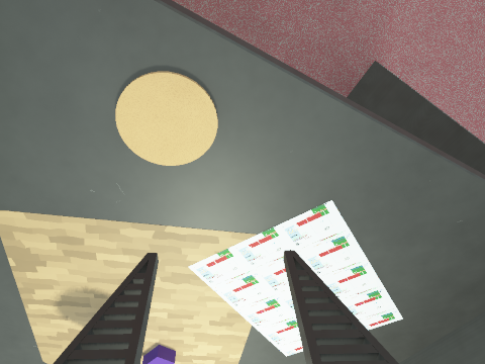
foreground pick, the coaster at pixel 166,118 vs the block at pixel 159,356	coaster
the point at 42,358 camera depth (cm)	58
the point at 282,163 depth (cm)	37
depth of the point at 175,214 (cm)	40
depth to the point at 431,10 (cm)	104
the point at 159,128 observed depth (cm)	33
